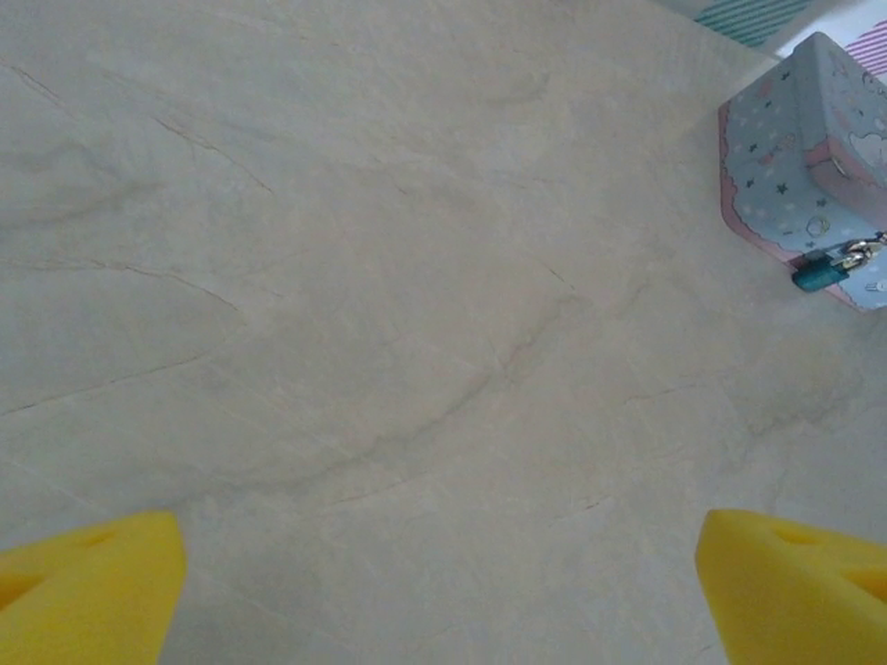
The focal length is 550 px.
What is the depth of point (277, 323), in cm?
20.9
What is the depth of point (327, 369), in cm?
21.2
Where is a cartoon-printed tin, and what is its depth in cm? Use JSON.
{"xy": [805, 130], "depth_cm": 33.8}
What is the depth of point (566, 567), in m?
0.233
